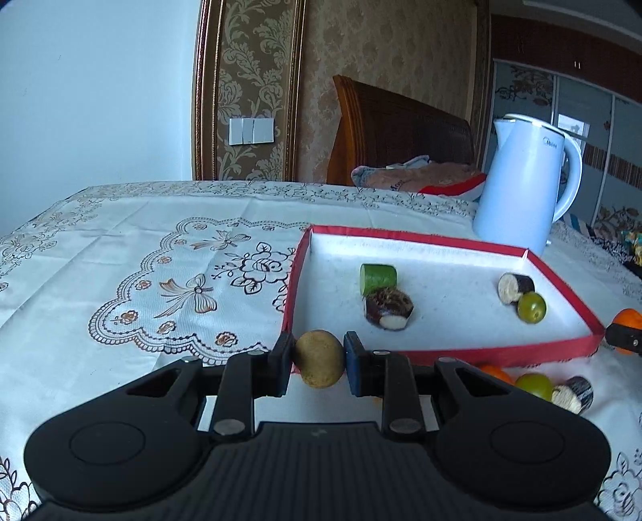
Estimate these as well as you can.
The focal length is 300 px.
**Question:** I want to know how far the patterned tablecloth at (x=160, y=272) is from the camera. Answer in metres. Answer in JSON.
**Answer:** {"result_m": 0.300}

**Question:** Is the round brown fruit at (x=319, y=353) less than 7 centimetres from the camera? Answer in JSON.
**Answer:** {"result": false}

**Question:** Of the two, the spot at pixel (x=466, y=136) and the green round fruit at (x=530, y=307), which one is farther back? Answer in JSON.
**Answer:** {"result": "spot at pixel (x=466, y=136)"}

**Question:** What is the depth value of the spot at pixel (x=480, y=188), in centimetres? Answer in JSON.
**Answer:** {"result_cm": 155.6}

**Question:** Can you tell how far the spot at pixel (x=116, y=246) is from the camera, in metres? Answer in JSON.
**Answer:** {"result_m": 0.340}

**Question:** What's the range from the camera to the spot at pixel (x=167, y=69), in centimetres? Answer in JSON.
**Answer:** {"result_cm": 67.1}

